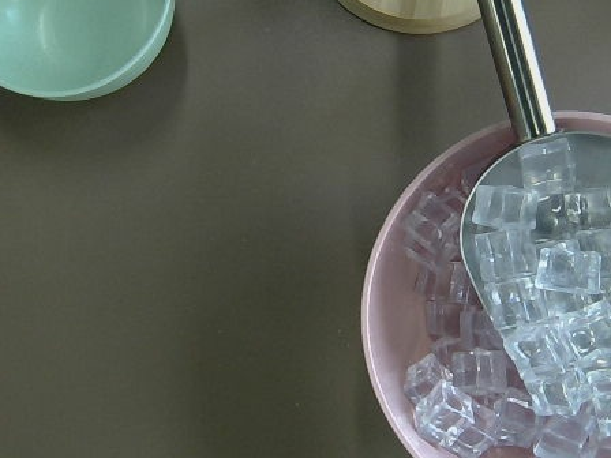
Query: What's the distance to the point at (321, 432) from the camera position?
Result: 39.1 cm.
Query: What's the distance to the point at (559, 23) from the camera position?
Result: 40.3 cm.
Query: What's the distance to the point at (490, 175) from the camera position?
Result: 29.6 cm.
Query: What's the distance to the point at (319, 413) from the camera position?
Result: 39.2 cm.
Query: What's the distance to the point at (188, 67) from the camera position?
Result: 41.6 cm.
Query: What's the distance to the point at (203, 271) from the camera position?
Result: 40.4 cm.
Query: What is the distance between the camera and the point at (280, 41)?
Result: 41.4 cm.
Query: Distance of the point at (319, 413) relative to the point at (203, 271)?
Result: 11.6 cm.
